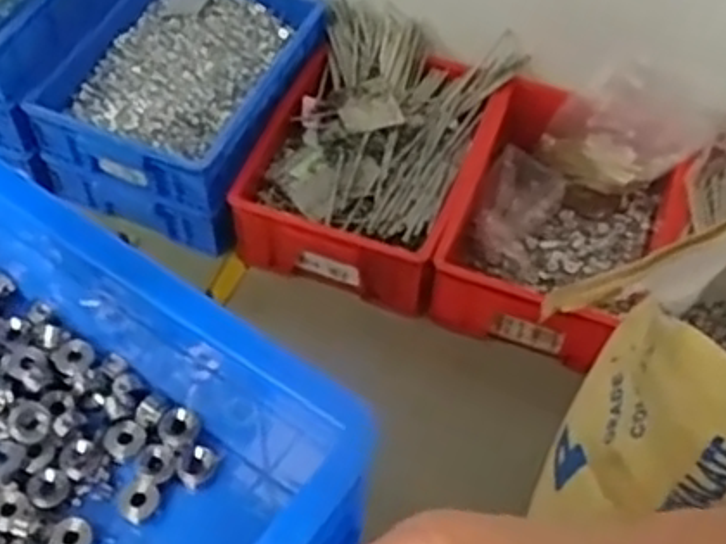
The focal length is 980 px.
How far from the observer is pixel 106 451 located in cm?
48.9

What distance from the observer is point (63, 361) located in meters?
0.502

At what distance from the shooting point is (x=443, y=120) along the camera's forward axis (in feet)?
5.038

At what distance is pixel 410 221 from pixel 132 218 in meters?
0.451

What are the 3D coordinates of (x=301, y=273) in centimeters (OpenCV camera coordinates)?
(-9.4, 0.3, 151.0)

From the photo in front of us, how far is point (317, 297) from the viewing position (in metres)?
1.516

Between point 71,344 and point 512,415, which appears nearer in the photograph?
point 71,344

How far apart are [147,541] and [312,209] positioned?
994 millimetres

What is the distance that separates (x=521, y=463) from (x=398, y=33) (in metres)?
0.723

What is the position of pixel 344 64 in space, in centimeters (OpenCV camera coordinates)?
(-3.0, -34.9, 164.7)

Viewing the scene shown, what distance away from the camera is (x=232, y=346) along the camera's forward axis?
1.371 ft

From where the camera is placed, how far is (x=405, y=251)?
135.3 cm

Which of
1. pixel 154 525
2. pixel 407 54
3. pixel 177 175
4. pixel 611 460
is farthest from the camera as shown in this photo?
pixel 407 54

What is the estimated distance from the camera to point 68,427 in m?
0.488

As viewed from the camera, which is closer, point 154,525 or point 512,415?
point 154,525

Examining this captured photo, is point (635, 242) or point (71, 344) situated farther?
point (635, 242)

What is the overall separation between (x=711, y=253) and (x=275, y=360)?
0.489m

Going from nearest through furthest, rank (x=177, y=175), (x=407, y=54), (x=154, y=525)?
(x=154, y=525)
(x=177, y=175)
(x=407, y=54)

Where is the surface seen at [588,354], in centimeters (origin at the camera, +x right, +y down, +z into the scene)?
(31.3, 11.5, 135.8)

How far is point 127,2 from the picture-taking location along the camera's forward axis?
5.349 ft

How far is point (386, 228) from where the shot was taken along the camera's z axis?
4.584ft

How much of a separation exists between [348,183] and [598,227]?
408mm

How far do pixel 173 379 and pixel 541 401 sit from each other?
1.047 m
